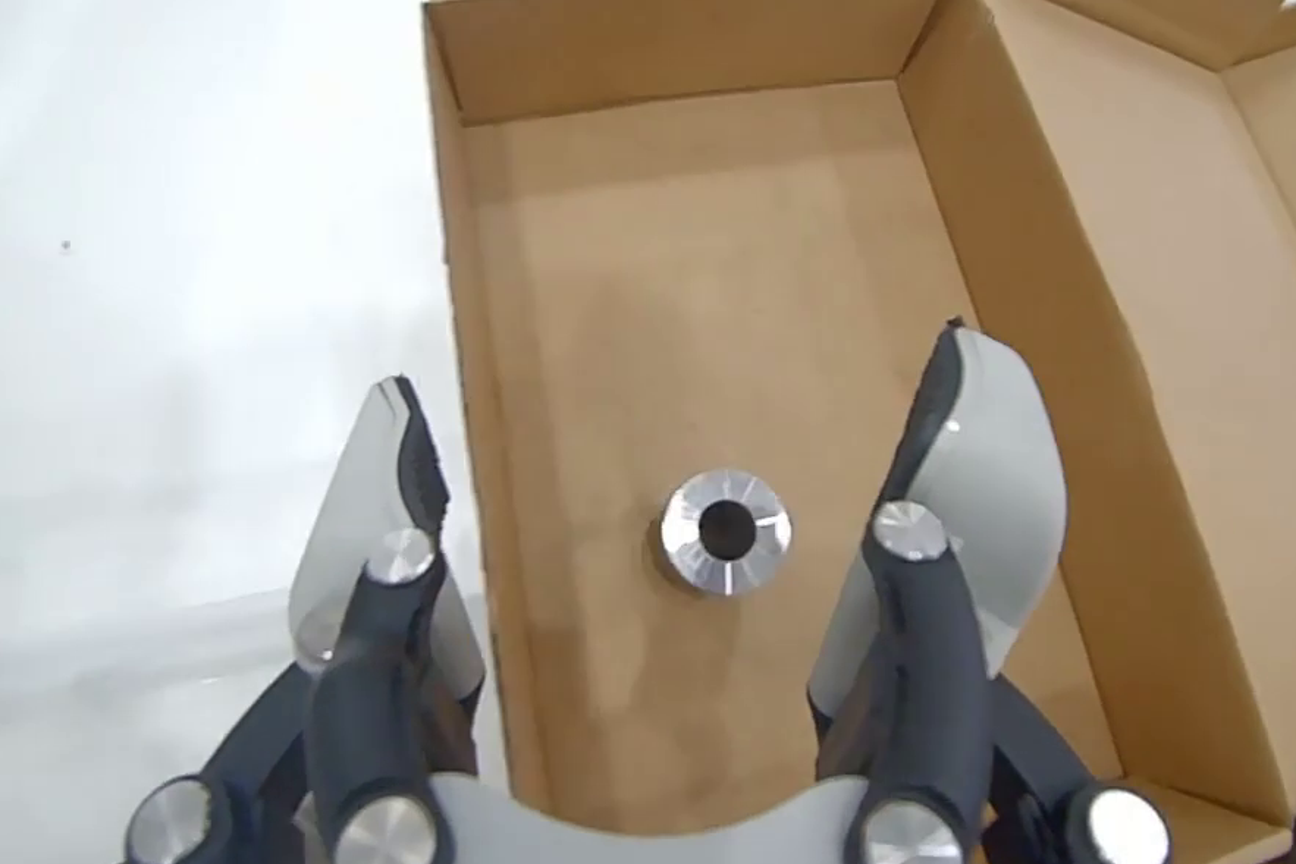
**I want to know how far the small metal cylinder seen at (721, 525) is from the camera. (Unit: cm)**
20.8

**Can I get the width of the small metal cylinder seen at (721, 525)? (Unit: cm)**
3.8

